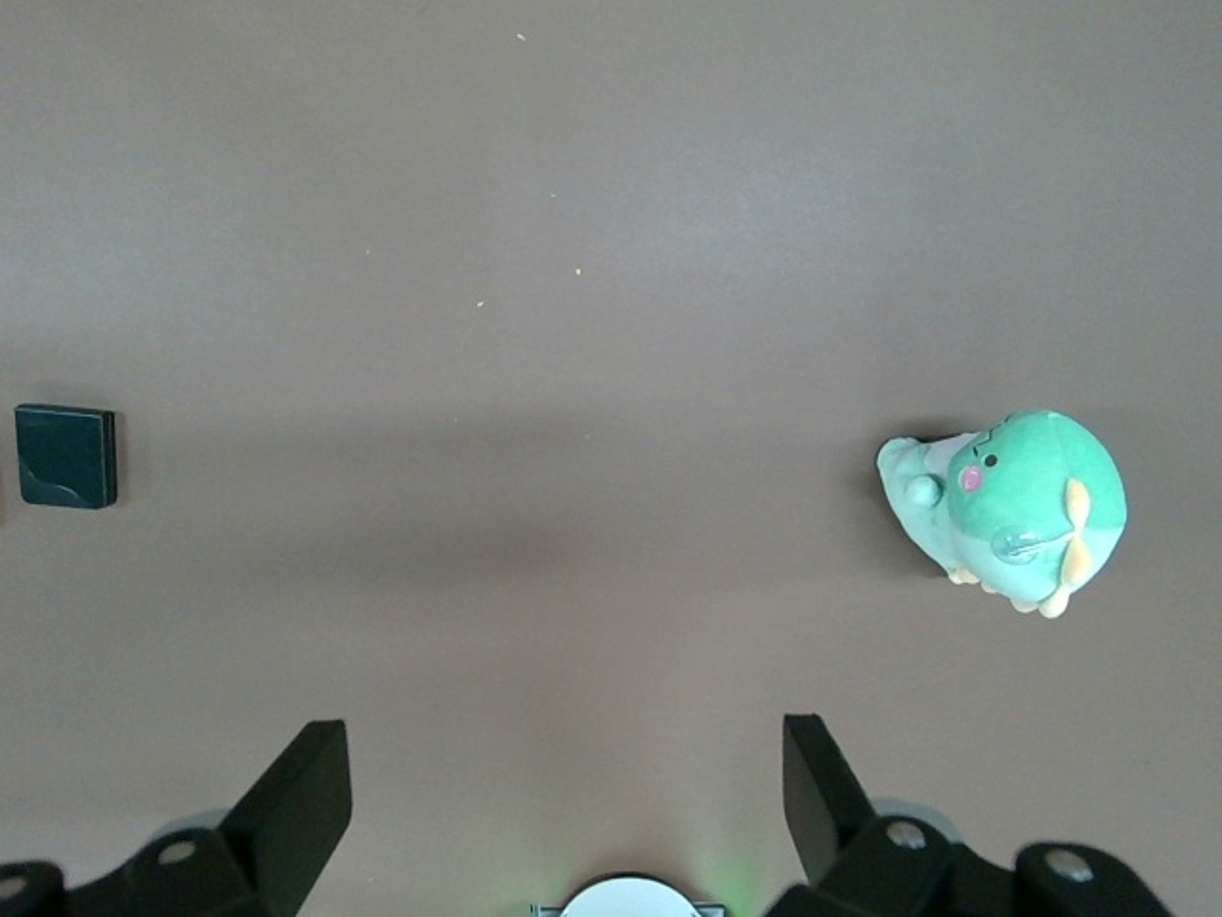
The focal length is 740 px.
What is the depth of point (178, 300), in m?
0.601
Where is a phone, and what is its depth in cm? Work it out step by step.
Location: (67, 455)
Edge pixels: (65, 407), (65, 507)
Size in pixels = 507 - 407 = 100 px
Real size ≈ 8.6 cm
Depth = focal length · real size / size in pixels = 740 · 8.6 / 100 = 63.6 cm
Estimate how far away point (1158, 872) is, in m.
0.702
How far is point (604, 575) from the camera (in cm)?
64.6
